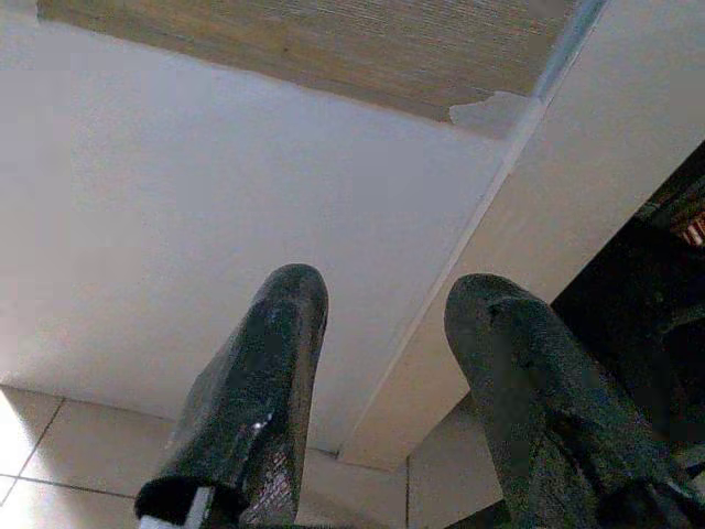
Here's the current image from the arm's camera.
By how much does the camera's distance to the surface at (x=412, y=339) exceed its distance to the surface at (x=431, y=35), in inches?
Roughly 8.3in
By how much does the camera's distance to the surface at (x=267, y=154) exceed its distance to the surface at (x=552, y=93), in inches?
Roughly 2.4in
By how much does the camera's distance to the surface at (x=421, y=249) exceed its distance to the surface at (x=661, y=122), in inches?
Roughly 4.1in
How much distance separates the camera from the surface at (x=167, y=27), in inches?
Roughly 9.8in
